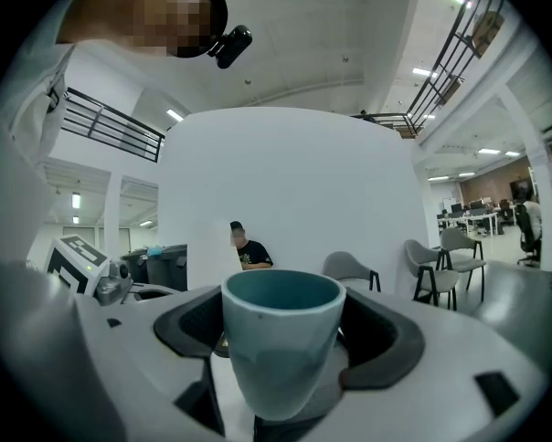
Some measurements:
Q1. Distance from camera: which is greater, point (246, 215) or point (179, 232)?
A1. point (179, 232)

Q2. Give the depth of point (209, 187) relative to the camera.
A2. around 6.0 ft

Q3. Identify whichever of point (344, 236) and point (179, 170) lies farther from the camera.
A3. point (179, 170)

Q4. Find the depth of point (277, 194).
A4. around 5.0 ft

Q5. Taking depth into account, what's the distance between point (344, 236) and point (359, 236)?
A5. around 0.5 ft

